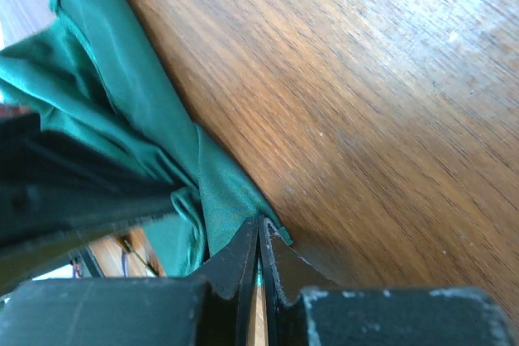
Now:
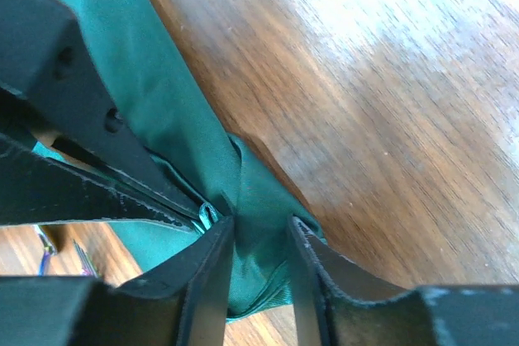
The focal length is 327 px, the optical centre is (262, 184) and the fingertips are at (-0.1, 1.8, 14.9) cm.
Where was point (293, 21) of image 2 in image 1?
[222, 17]
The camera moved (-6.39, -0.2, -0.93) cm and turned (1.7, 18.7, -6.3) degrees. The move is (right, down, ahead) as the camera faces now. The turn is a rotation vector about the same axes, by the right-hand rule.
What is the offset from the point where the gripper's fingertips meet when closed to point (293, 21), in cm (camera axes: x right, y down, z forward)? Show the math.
Same point in image 1: (222, 17)
Lens distortion: small
With the camera's turn undone = (222, 17) rotated by (-1.7, -18.7, 6.3) degrees = (127, 5)
Disparity in x = 127 − 293 = -166 px
Pixels from centre = 127 − 262 = -135 px
Depth = (focal length × move right − pixels from centre × move ahead) ÷ disparity = (327 × (-6.39) − (-135) × (-0.93)) ÷ (-166) = (-2089.53 − 125.55) ÷ (-166) = -2215.08 ÷ (-166) = 13.3 cm
Right of the camera = (x − centre x) × depth ÷ focal length = (293 − 262) × 13.3 ÷ 327 = 1.3 cm
Down from the camera = (y − centre y) × depth ÷ focal length = (21 − 184) × 13.3 ÷ 327 = -6.6 cm
Offset = (right, down, depth) − fingertips = (1.3, -6.6, 13.3) − (-0.1, 1.8, 14.9) = (1.4, -8.4, -1.6) cm
Between the fingers? no
